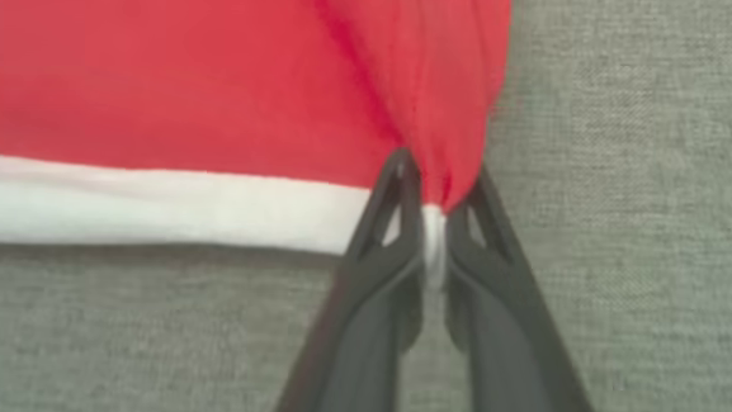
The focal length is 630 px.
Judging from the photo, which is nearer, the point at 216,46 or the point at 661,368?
the point at 661,368

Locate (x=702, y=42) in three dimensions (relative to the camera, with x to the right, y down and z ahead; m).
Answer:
(0.079, -0.038, 0.138)

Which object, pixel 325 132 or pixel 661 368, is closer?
pixel 661 368

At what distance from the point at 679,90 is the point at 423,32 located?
0.06 m

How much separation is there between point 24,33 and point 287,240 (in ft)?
0.31

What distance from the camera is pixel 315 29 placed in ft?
0.49

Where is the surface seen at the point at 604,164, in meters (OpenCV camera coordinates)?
(0.052, -0.009, 0.134)

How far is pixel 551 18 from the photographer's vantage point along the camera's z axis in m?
0.15

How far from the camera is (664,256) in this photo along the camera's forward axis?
0.13 meters

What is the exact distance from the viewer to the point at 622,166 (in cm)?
13.3

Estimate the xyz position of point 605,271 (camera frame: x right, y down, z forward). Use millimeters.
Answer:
(49, 13, 128)

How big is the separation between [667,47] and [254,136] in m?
0.10

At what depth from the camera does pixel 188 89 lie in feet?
0.50

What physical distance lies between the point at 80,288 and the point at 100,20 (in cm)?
6.9

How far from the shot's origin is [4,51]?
0.537 feet

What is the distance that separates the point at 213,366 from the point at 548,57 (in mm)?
101

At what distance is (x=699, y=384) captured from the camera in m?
0.12

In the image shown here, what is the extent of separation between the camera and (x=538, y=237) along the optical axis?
132 mm

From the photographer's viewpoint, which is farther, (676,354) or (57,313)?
(57,313)

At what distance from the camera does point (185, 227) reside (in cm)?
14.5

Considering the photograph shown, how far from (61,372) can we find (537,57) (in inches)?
5.03
